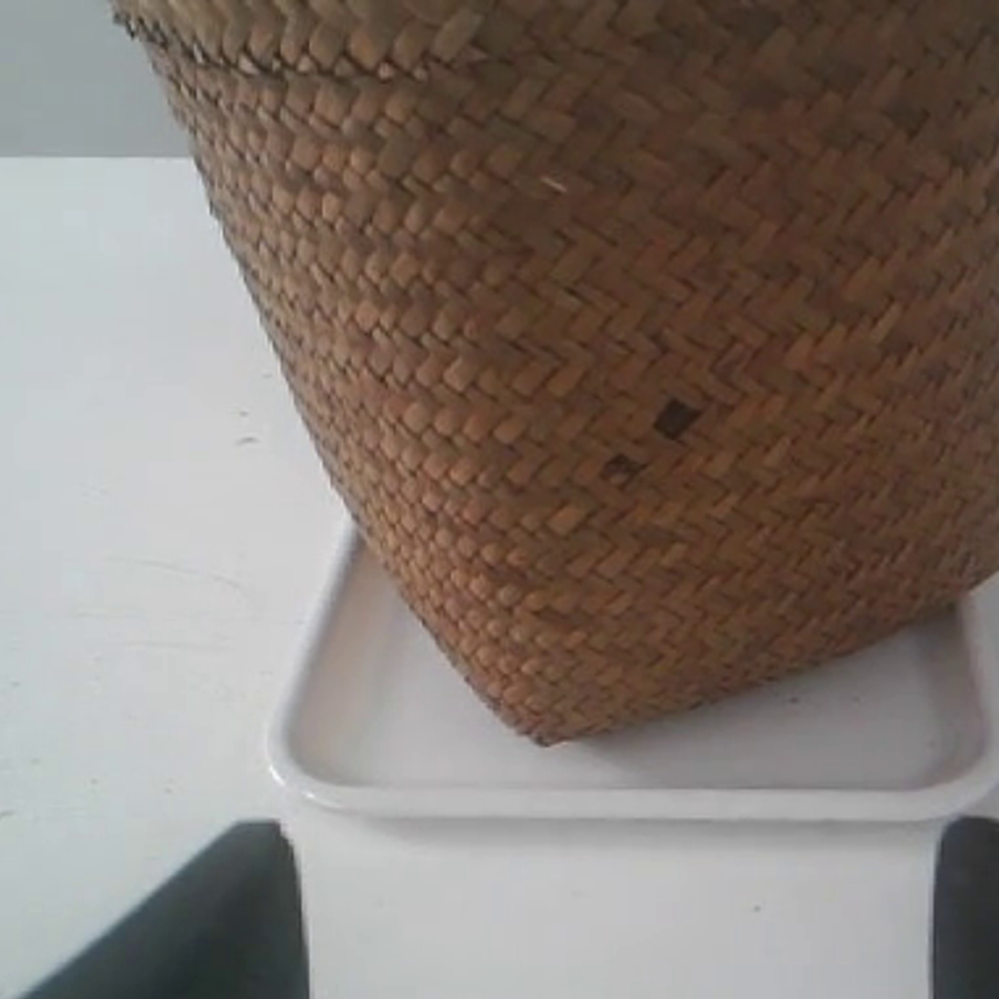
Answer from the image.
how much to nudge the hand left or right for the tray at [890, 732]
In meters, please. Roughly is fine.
Probably 0.08 m to the right.
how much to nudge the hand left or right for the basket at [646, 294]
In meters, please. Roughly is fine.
Probably 0.01 m to the right.
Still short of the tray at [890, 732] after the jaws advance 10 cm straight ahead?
Yes
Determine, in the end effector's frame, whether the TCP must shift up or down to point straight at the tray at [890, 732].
Go down.
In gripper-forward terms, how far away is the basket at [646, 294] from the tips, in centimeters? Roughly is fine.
16 cm or so.
